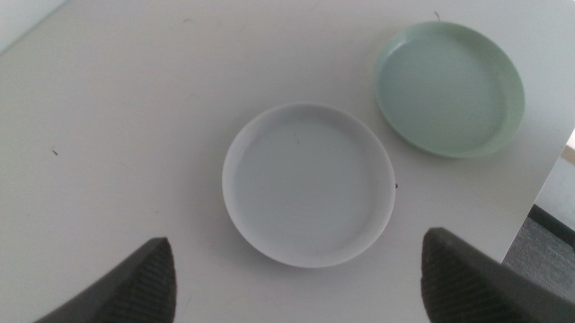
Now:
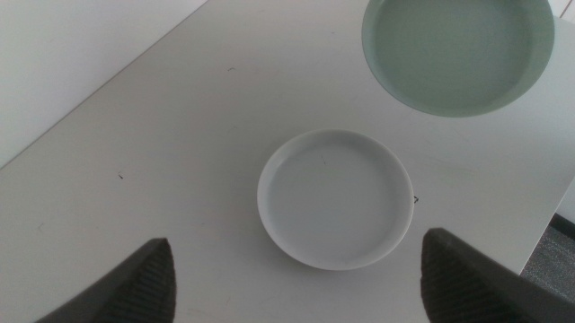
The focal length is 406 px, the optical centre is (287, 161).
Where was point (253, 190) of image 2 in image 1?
[216, 172]
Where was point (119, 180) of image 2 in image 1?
[53, 157]
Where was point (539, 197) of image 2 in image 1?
[519, 186]
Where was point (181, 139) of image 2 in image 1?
[130, 109]
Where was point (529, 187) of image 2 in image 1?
[510, 174]
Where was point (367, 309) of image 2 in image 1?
[343, 307]
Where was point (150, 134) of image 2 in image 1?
[90, 101]
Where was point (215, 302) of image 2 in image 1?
hidden
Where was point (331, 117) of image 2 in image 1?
[304, 91]
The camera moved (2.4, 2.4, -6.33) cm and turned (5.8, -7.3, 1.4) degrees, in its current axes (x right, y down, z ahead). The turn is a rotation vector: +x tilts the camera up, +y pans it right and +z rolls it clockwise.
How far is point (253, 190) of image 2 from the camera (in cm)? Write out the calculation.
In image 1: (216, 172)
Lens distortion: small
Corrected for the turn = (216, 172) rotated by (-5.8, 7.3, -1.4) degrees = (269, 214)
Parallax in y = 214 - 190 = 24 px
Pixels from centre = 214 - 161 = 53 px
Depth = (focal length * move down - pixels from centre * move ahead) / parallax = (406 * 2.4 - 53 * (-6.33)) / 24 = (974.4 - (-335.49)) / 24 = 1309.89 / 24 = 54.6 cm
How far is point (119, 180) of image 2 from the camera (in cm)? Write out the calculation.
In image 1: (53, 157)
Lens distortion: small
Corrected for the turn = (53, 157) rotated by (-5.8, 7.3, -1.4) degrees = (117, 202)
Parallax in y = 202 - 180 = 22 px
Pixels from centre = 202 - 161 = 41 px
Depth = (focal length * move down - pixels from centre * move ahead) / parallax = (406 * 2.4 - 41 * (-6.33)) / 22 = (974.4 - (-259.53)) / 22 = 1233.93 / 22 = 56.1 cm
